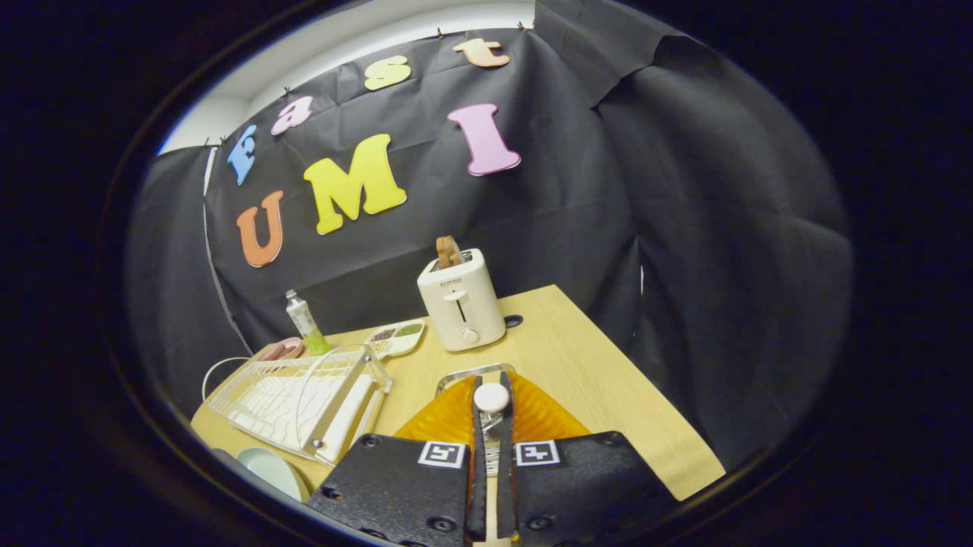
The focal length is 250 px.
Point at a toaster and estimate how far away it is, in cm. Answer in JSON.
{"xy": [457, 293], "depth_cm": 39.1}
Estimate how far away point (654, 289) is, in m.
0.690
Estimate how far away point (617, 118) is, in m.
0.517
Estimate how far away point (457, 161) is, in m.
0.648
